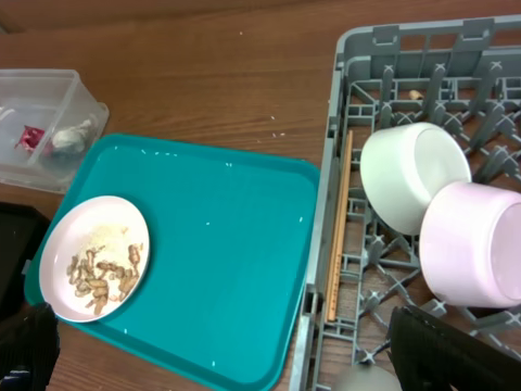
What forward distance along the approach axis separates the fingertips from the teal tray at (225, 200)? Report lengths in centimeters. Reply in plain English.
Answer: Along where the gripper points, the separation between its tips and the teal tray at (225, 200) is 38.4cm.
